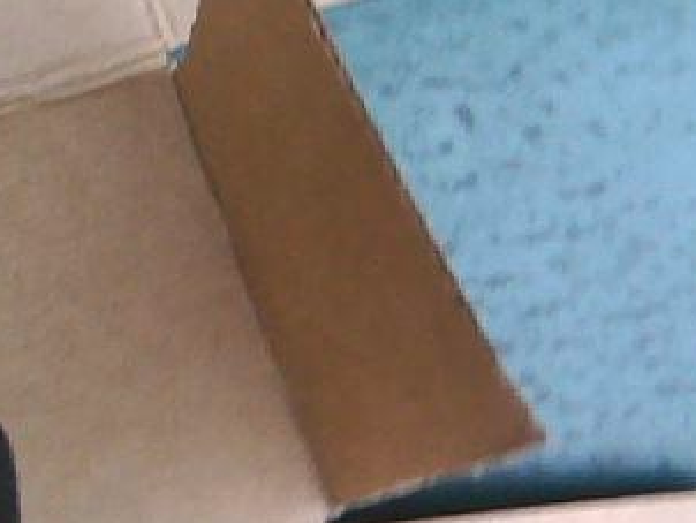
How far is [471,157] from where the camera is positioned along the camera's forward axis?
0.794 feet

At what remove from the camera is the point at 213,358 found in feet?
0.76

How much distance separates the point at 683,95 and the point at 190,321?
0.12 meters

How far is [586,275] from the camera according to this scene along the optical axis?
0.819ft

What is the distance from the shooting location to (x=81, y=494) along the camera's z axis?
228 millimetres

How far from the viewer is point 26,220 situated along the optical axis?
22.0 cm

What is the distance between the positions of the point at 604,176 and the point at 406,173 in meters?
0.05

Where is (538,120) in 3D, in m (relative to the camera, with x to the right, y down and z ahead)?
(0.041, -0.030, 0.245)

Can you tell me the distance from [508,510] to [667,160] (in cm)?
8.5

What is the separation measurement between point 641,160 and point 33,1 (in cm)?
13.3

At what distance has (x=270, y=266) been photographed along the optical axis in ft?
0.71

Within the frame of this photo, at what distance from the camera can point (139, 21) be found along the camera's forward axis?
0.22m

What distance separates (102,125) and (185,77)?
1.9 centimetres

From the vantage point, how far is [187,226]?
0.23 metres

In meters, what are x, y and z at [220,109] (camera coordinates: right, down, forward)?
(-0.024, -0.028, 0.209)

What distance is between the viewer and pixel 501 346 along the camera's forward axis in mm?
245

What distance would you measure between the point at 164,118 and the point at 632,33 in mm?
104

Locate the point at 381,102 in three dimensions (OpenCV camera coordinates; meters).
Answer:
(0.007, -0.033, 0.236)
